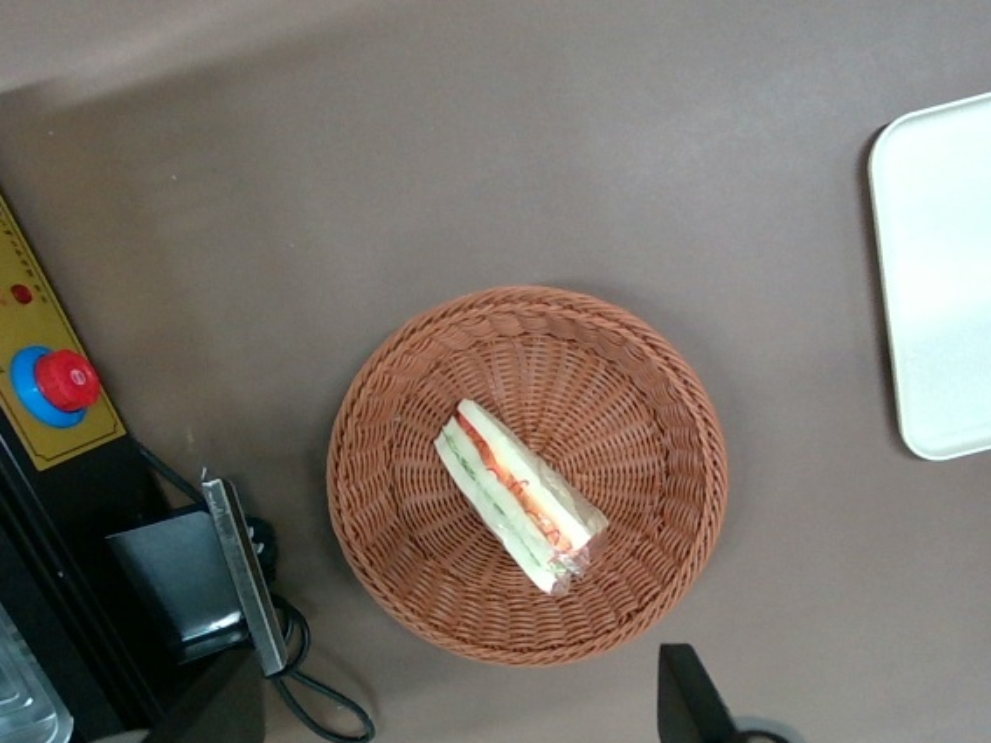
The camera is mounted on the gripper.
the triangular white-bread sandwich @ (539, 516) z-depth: 447 millimeters
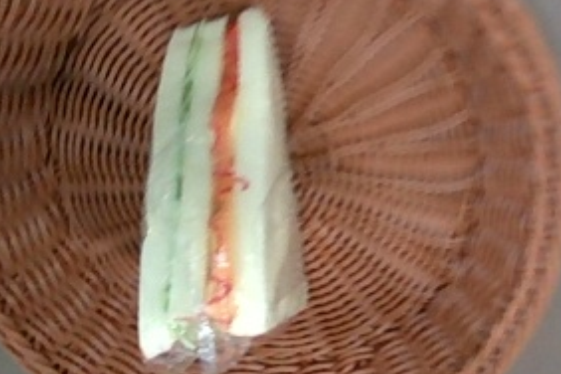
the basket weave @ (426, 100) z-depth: 370 millimeters
